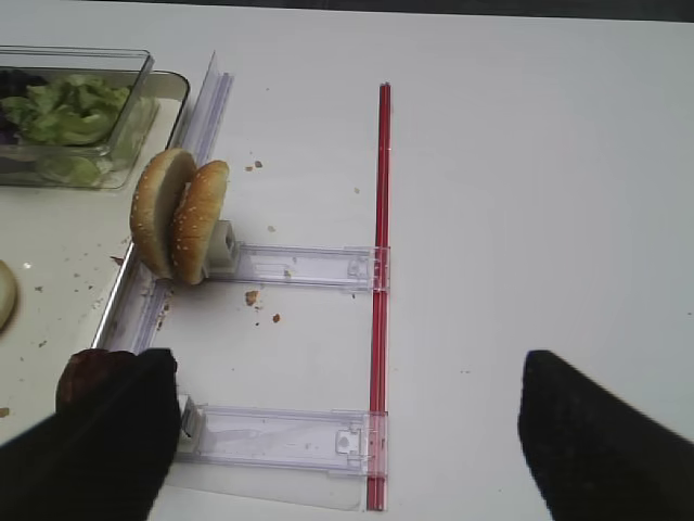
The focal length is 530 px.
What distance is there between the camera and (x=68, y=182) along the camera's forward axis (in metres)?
0.440

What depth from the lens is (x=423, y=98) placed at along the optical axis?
0.527m

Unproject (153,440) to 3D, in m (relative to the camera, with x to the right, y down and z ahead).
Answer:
(-0.039, 0.039, 0.105)

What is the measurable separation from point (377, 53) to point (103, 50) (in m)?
0.272

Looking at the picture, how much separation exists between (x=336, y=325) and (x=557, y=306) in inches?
6.40

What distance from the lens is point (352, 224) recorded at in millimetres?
430

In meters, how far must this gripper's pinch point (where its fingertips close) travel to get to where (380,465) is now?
0.225

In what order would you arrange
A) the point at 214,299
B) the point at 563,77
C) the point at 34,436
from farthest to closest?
the point at 563,77 > the point at 214,299 > the point at 34,436

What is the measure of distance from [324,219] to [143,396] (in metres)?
0.335

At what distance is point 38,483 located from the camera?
6.9 cm

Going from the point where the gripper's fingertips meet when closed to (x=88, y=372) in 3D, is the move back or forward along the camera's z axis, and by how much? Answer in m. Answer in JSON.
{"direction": "forward", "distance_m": 0.174}

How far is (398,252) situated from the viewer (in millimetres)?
415

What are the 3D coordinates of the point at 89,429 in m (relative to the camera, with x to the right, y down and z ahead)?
(-0.041, 0.029, 0.083)

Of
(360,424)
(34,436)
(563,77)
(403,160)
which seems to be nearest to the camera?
(34,436)

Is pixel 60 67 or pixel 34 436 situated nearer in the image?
pixel 34 436

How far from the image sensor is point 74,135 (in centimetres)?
43.8

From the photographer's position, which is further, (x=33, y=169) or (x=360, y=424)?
(x=33, y=169)

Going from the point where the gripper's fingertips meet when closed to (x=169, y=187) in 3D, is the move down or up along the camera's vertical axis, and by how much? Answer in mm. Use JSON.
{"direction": "up", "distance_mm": 70}

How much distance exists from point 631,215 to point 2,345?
1.590 ft

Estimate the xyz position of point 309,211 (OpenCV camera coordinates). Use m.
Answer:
(-0.033, -0.027, 0.436)

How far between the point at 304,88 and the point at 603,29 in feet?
1.155

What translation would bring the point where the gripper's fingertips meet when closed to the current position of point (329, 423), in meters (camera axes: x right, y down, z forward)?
(-0.013, 0.081, 0.217)

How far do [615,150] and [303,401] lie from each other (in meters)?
0.362

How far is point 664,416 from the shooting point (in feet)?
1.127

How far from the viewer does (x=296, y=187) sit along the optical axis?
454mm

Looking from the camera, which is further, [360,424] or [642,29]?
[642,29]

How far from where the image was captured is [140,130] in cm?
47.4
